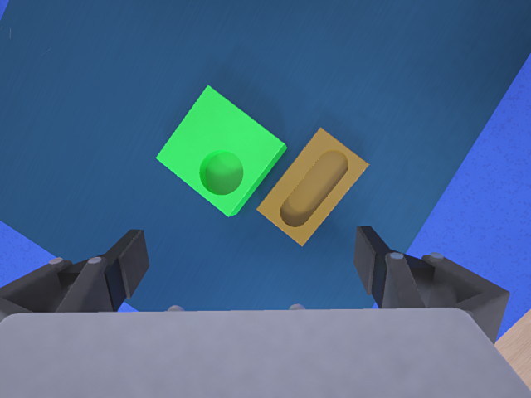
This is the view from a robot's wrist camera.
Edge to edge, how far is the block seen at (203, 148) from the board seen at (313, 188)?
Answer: 0.012 m
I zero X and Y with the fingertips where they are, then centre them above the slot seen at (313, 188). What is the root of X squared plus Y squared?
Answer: 0.041 m
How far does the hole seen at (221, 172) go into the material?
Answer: 0.014 m
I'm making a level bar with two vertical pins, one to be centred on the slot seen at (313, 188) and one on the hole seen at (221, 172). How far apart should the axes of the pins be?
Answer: 0.069 m
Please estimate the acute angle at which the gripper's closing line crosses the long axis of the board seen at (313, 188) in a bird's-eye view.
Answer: 51°
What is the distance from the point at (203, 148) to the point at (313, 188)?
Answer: 0.088 m
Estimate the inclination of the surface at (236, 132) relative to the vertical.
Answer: 90°
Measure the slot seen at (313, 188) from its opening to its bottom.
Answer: 0.008 m
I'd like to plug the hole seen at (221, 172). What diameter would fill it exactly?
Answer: 0.034 m
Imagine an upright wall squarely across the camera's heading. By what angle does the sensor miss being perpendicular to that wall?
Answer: 9°
